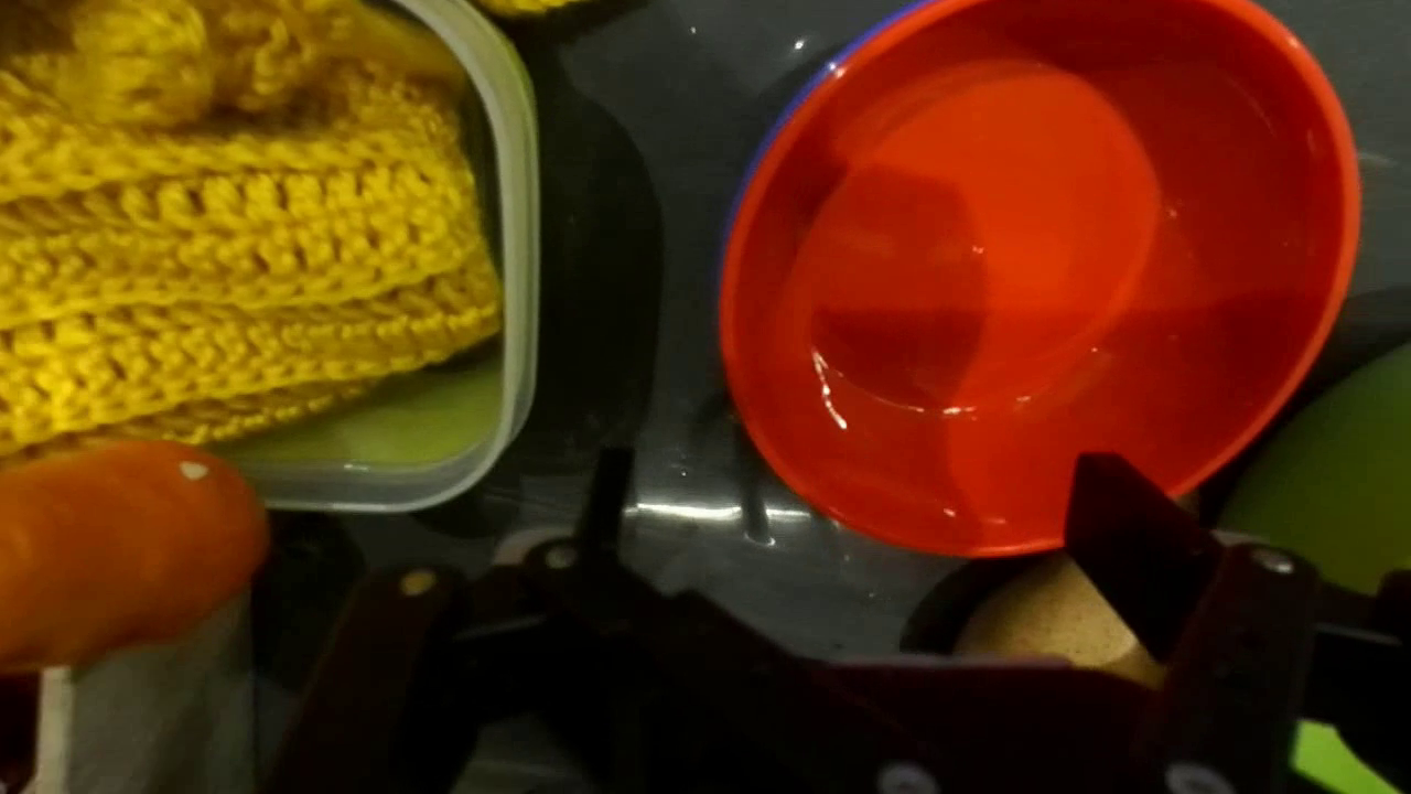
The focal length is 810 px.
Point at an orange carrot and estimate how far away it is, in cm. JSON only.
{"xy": [122, 551], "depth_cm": 13.3}
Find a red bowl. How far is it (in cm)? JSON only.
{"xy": [992, 254], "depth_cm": 21.8}
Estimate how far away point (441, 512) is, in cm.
26.8
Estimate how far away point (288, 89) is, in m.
0.16
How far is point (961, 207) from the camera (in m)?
0.21
